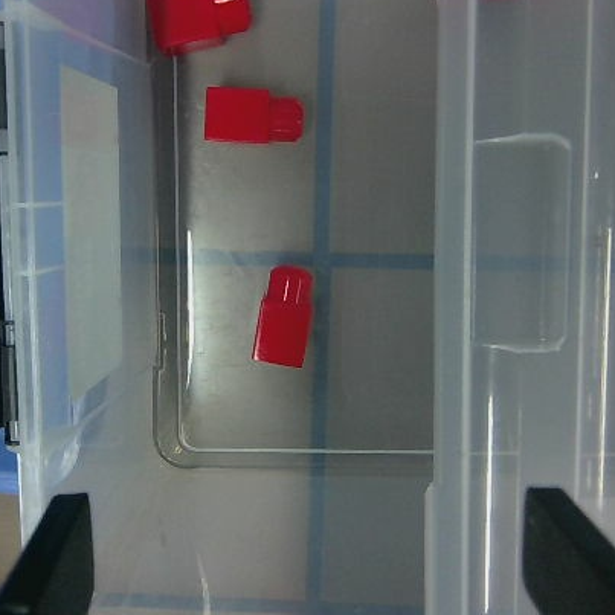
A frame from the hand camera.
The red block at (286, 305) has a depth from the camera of 414 millimetres.
